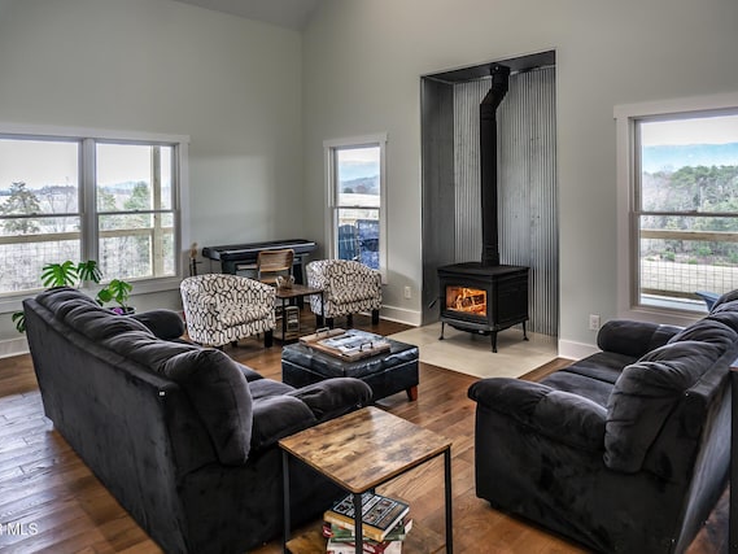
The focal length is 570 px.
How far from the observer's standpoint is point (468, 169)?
638 centimetres

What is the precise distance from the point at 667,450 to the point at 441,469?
4.47 feet

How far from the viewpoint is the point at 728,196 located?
413cm

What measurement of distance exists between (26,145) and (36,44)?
0.96 meters

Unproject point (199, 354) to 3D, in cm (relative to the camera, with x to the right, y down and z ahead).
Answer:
(-64, 29, 215)

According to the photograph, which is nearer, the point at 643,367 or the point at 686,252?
the point at 643,367

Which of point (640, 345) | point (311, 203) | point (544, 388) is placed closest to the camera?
point (544, 388)

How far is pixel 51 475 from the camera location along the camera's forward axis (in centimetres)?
312

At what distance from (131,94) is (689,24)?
5337mm

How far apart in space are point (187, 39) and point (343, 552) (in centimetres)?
620

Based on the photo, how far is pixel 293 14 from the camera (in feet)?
23.9

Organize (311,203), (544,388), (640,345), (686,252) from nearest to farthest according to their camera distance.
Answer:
1. (544,388)
2. (640,345)
3. (686,252)
4. (311,203)

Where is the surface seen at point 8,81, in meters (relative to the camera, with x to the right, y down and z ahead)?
(-3.33, -1.81, 5.34)

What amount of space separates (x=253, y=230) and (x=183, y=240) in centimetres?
97

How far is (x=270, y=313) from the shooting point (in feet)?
18.2

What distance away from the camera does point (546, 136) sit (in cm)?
560

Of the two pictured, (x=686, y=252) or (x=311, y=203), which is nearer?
(x=686, y=252)

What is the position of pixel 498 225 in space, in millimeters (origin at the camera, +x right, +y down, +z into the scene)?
(1420, -567, 6153)

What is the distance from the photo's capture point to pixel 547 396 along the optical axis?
2.41 meters

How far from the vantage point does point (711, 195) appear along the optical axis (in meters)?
4.22

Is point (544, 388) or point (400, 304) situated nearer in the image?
point (544, 388)

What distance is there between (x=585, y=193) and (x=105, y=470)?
4.11m

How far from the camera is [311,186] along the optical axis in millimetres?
7690
